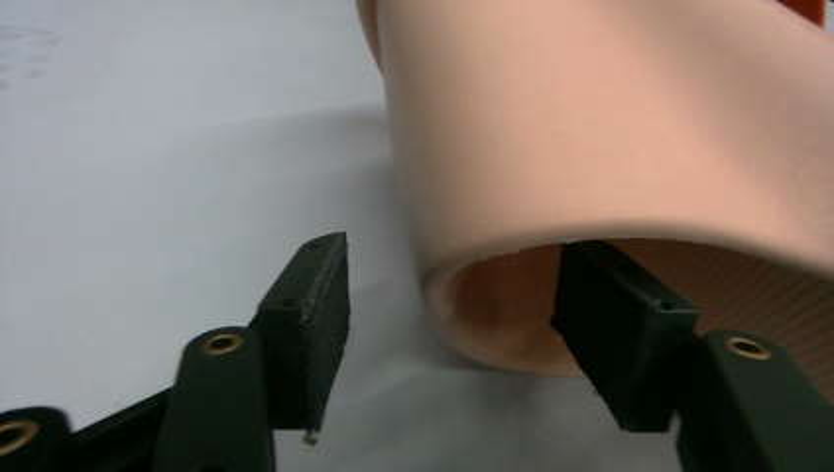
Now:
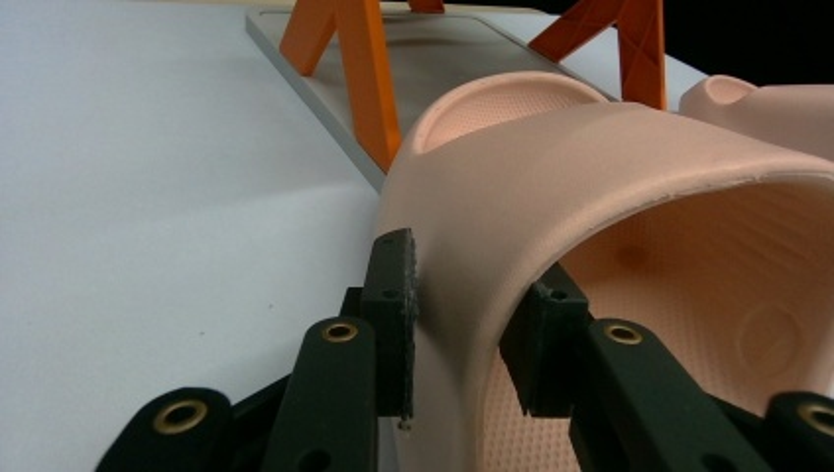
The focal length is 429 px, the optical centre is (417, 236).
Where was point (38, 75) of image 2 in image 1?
[253, 32]
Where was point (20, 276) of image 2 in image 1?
[299, 175]
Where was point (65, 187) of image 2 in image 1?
[304, 115]
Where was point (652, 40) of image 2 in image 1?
out of view
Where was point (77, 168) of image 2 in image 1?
[306, 100]
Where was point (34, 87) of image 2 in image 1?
[254, 41]
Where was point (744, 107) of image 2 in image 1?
out of view
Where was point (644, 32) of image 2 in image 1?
out of view
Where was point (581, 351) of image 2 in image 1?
on the gripper
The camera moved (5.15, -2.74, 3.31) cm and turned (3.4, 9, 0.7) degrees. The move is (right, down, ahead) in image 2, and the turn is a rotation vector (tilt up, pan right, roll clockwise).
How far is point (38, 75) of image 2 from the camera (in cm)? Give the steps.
Match in image 1: (253, 32)
Lens distortion: small
Without the rotation = (253, 32) rotated by (-3.4, -9, -0.7) degrees = (173, 51)
Parallax in x = 173 − 38 = 135 px
Pixels from centre = 173 − 417 = -244 px
Depth = (focal length × move right − pixels from centre × move ahead) / parallax = (429 × 5.15 − (-244) × 3.31) / 135 = (2209.35 − (-807.64)) / 135 = 3016.99 / 135 = 22.3 cm
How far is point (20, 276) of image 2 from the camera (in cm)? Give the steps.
Match in image 1: (299, 175)
Lens distortion: small
Without the rotation = (299, 175) rotated by (-3.4, -9, -0.7) degrees = (223, 200)
Parallax in x = 223 − 20 = 203 px
Pixels from centre = 223 − 417 = -194 px
Depth = (focal length × move right − pixels from centre × move ahead) / parallax = (429 × 5.15 − (-194) × 3.31) / 203 = (2209.35 − (-642.14)) / 203 = 2851.49 / 203 = 14.0 cm
